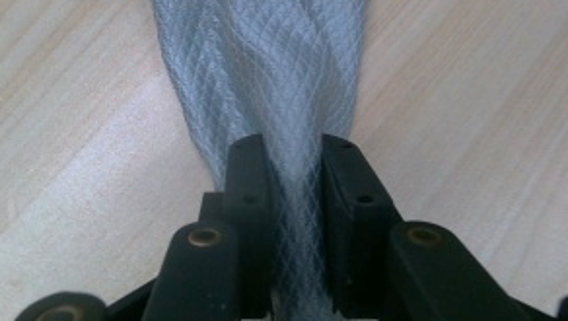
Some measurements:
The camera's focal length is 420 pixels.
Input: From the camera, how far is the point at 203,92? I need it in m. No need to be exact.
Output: I'd estimate 0.10m.
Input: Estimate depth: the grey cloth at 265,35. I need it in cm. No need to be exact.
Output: That's 9cm.
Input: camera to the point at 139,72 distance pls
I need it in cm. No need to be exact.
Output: It's roughly 11cm from the lens.
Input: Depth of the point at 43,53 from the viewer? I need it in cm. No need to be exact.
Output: Approximately 11cm.
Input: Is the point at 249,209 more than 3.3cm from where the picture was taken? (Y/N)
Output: Y.
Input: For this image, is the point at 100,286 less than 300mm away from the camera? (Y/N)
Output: Y.
